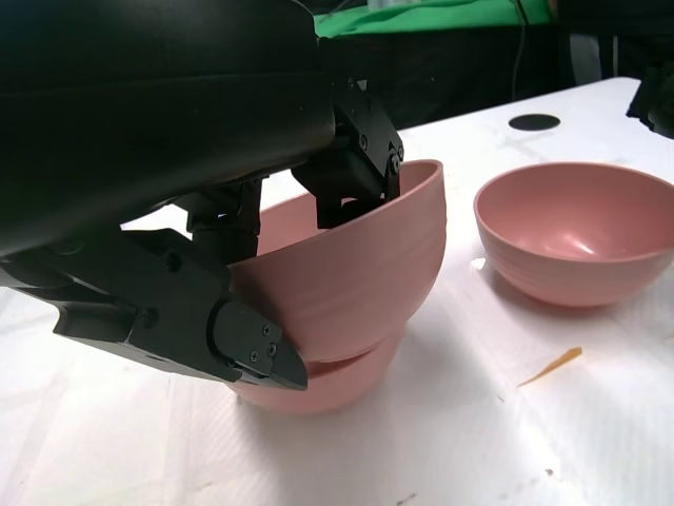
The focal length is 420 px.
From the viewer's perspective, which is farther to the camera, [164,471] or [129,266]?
[164,471]

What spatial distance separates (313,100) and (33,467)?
269mm

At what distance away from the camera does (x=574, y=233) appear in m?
0.30

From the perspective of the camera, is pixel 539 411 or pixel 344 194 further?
pixel 539 411

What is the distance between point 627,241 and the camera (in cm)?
27.4

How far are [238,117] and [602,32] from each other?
30.72 inches

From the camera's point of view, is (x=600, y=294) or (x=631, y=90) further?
(x=631, y=90)

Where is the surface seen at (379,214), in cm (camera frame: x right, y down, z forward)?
(1.1, -1.2, 12.7)

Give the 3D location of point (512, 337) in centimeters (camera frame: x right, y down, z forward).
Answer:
(10.4, 5.2, 25.4)

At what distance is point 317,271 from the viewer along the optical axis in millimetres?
125

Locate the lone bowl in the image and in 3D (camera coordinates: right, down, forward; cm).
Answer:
[579,233], at (17.0, -1.4, 29.8)

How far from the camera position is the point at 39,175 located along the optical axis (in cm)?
5.3

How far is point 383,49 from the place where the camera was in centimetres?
74.9

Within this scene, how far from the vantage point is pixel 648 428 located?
196 millimetres

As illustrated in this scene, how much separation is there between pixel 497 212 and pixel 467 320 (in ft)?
0.27

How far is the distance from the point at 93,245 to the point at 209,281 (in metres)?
0.03

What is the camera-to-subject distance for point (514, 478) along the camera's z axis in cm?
18.8

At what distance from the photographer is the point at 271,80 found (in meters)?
0.08
